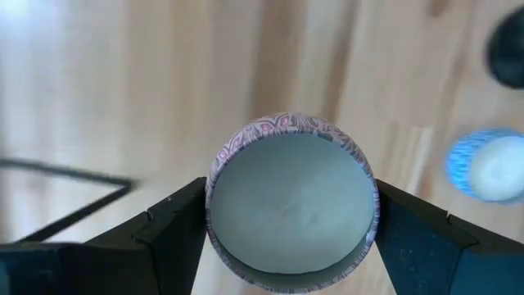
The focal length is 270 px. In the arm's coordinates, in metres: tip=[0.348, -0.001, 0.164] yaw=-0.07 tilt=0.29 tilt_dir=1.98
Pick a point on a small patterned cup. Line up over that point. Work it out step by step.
Small patterned cup: pixel (291, 201)
Spot straight below the gripper: (288, 196)
Error right in the picture ≈ 0.002 m
Error up in the picture ≈ 0.003 m
Picture right, in the arm's axes = (cos(yaw), sin(yaw)) = (cos(-0.07), sin(-0.07)) = (0.998, -0.070)
Picture up, in the arm's axes = (-sin(yaw), cos(yaw)) = (0.070, 0.998)
Move = error right * picture right + error up * picture up = 0.002 * (0.998, -0.070) + 0.003 * (0.070, 0.998) = (0.002, 0.003) m
New position = tip + move = (0.348, -0.001) + (0.002, 0.003) = (0.350, 0.002) m
Length of the move = sqrt(0.002^2 + 0.003^2) = 0.004 m
Lined up already (within 0.02 m)? 0.004 < 0.02, so yes
